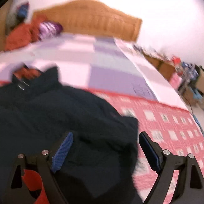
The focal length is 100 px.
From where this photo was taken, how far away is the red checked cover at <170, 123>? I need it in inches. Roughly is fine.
11 in.
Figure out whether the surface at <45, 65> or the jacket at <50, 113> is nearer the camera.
The jacket at <50, 113>.
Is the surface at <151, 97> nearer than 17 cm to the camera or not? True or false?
False.
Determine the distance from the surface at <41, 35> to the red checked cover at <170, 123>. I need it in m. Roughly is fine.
1.51 m.
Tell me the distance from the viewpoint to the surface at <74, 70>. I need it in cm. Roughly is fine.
41 cm.
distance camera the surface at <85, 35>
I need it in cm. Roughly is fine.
135 cm.
